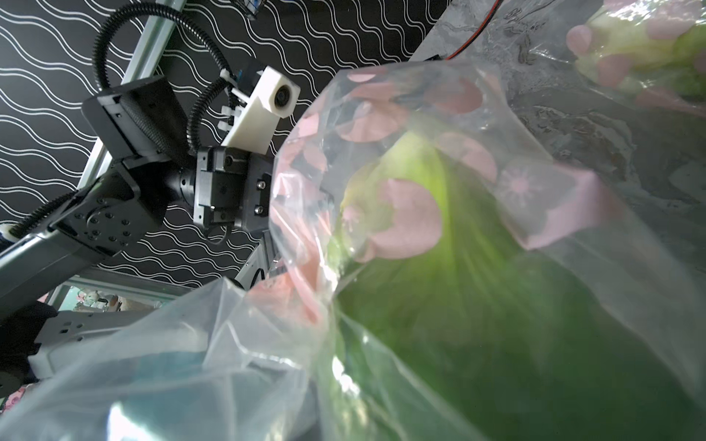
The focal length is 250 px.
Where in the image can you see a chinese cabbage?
(470, 298)

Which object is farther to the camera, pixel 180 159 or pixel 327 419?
pixel 180 159

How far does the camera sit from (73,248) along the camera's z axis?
244mm

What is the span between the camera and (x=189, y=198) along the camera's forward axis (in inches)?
9.68

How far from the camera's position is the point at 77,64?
1.328ft

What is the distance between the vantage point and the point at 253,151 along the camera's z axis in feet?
0.777

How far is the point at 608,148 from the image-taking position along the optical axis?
0.801ft

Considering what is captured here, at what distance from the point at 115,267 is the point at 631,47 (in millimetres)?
960

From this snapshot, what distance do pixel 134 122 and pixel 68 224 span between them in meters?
0.113

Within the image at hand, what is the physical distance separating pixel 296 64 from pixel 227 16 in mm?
142

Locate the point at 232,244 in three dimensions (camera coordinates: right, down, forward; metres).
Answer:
(-0.318, 0.078, 0.715)

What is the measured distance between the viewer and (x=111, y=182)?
240 mm

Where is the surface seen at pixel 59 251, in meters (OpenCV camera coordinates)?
(-0.276, 0.032, 0.239)

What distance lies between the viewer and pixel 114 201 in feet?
0.780

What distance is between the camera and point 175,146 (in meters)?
0.243

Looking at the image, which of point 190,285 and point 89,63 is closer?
point 89,63

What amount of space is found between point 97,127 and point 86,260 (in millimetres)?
128

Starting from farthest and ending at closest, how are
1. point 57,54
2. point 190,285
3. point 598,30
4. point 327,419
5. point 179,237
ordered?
point 190,285
point 179,237
point 57,54
point 598,30
point 327,419
